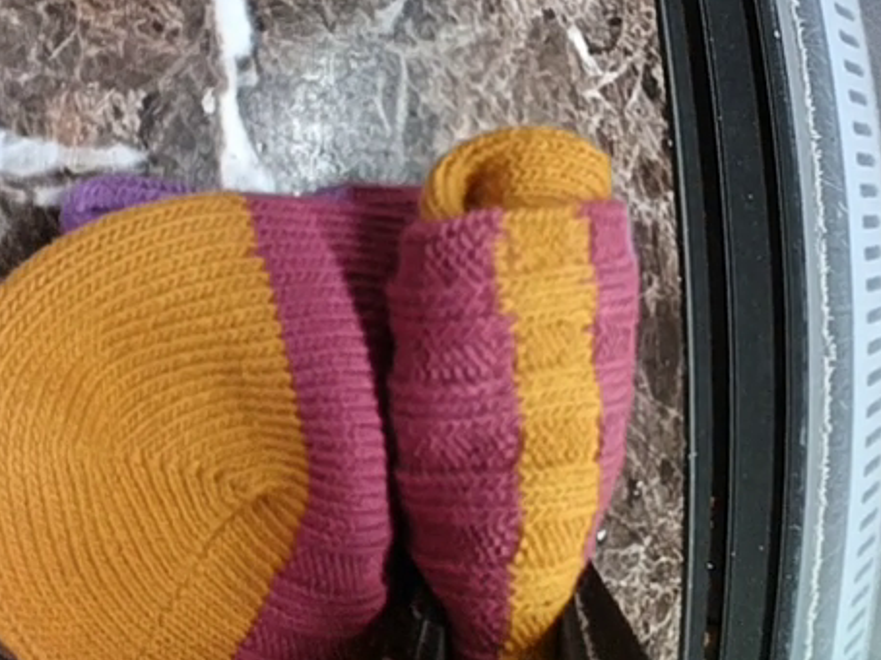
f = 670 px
The left-right offset of the perforated strip located at x=862, y=253 with respect to the end effector is 12.4 cm to the right.
The left-right offset of the sock located at x=231, y=428 with respect to the end effector is 3.2 cm to the left.
Along where the gripper points, the separation between its tips and the perforated strip located at x=862, y=253 is 11.9 cm.
The up/down offset of the sock located at x=231, y=428 from the tool axis, in the end effector's frame, is 3.4 cm up.
